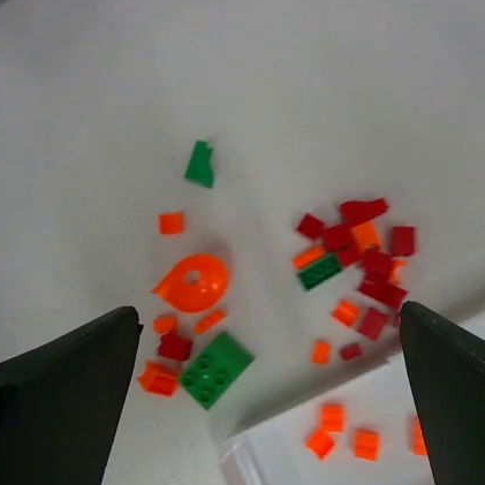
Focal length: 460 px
In this photo, the way the orange brick at pixel x=365, y=439 must go, left or right, to reach the green brick at pixel x=221, y=362 is left.
Sliding the green brick at pixel x=221, y=362 over to the orange brick at pixel x=365, y=439 would move it in the image in this vertical direction: down.
